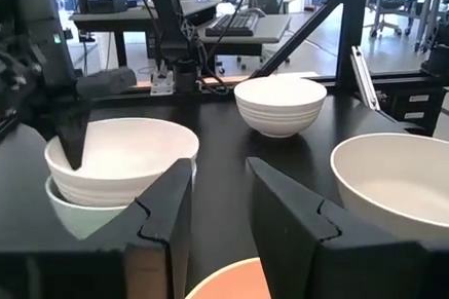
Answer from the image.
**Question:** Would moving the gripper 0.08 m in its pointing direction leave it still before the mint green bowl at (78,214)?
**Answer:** yes

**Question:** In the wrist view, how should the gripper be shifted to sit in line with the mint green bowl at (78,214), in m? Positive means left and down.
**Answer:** (0.103, 0.117)

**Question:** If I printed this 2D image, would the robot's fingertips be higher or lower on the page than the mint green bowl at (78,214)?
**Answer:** higher

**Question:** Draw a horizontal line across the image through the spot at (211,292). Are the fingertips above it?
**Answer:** yes

